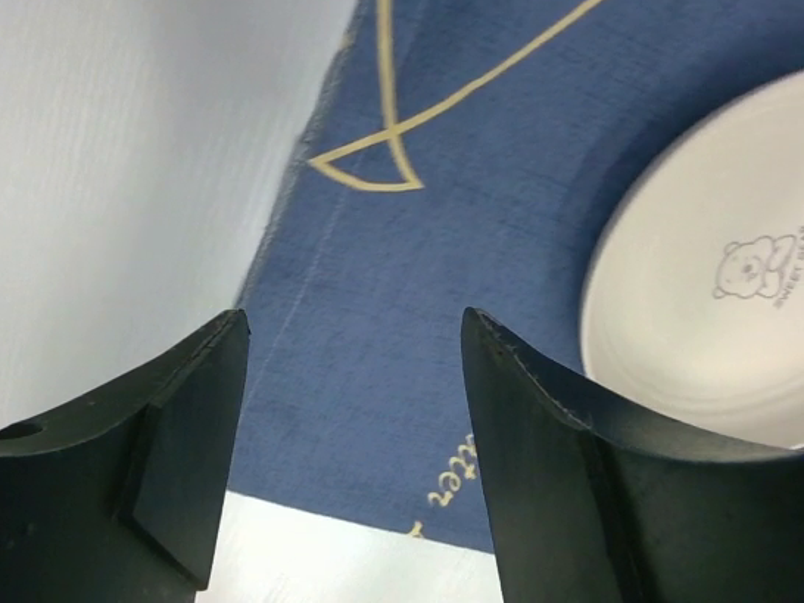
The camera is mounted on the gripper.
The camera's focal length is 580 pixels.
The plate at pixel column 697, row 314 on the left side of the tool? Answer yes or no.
no
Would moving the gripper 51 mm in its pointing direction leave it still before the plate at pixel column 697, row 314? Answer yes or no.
yes
